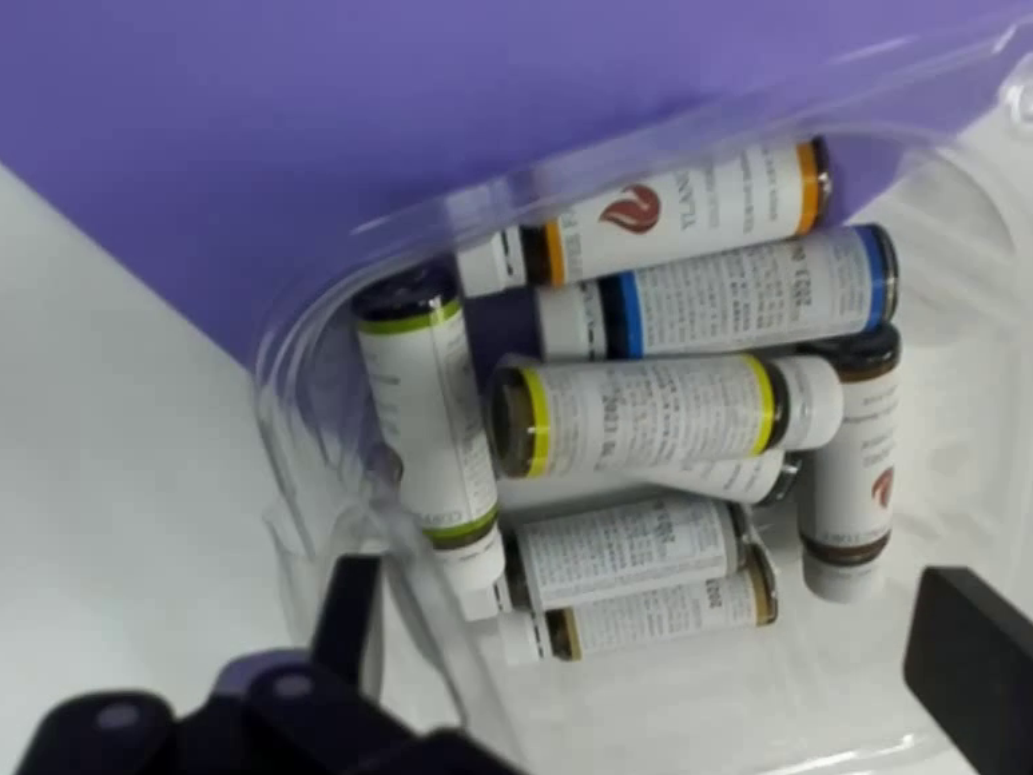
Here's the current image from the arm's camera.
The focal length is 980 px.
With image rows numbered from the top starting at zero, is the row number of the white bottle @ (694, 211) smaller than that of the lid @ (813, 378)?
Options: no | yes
yes

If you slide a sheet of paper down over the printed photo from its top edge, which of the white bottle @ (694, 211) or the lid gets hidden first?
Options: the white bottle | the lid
the white bottle

